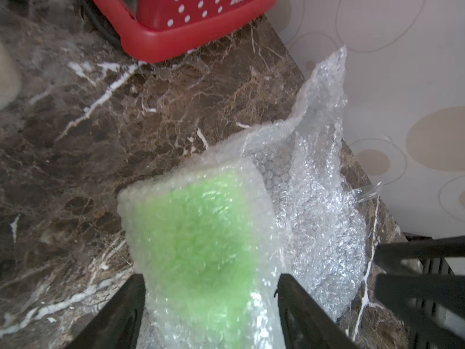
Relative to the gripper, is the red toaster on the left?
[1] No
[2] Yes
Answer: 2
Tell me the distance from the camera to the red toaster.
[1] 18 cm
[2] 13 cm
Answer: 1
